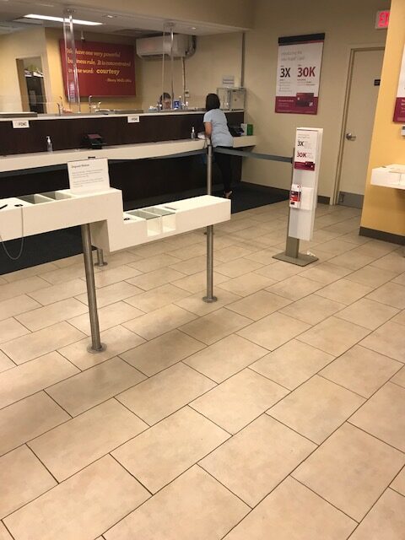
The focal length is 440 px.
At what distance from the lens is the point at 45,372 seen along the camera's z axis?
8.93 ft

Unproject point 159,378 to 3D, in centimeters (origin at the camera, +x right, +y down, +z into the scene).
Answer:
(-26, 65, 267)

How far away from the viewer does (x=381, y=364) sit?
111 inches

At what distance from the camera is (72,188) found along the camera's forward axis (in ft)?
8.38

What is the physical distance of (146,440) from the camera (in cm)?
219

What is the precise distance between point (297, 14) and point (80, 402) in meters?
6.20

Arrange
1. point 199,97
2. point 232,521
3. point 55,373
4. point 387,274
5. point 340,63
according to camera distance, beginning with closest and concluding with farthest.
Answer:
1. point 232,521
2. point 55,373
3. point 387,274
4. point 340,63
5. point 199,97

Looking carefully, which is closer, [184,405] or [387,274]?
[184,405]

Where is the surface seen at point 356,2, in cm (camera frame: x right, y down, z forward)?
(200, -348, 575)

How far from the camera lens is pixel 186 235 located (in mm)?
5332

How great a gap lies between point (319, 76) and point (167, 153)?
2.47 meters

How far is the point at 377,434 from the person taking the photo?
2.23 meters

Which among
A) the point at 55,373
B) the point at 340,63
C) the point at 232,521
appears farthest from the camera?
the point at 340,63

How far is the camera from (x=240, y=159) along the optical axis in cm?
761

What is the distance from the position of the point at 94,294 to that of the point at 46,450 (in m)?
1.02

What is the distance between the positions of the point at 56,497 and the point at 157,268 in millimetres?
2641

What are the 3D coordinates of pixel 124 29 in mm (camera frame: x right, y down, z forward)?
(-1351, -4170, 7668)

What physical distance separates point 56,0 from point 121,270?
135 inches

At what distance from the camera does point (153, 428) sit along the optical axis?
7.46 ft

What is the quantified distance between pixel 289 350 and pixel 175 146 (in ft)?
12.8

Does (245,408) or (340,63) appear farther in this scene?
(340,63)

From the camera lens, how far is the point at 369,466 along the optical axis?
2053mm
